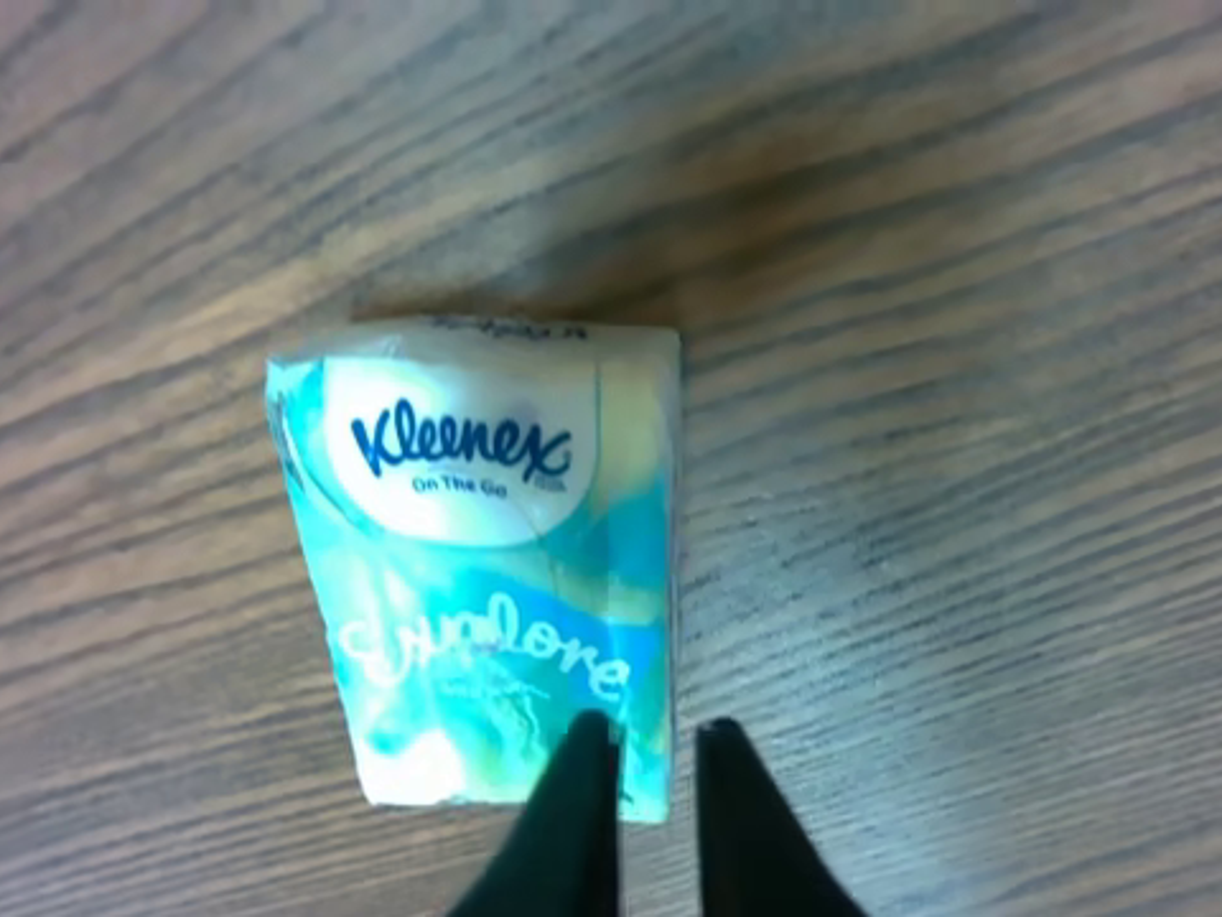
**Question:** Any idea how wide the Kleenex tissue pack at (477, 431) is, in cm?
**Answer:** I'd estimate 5.0 cm.

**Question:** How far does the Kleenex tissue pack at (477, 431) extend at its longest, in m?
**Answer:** About 0.072 m.

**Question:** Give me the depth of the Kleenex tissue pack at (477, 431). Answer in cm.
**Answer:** It's roughly 10.4 cm from the lens.

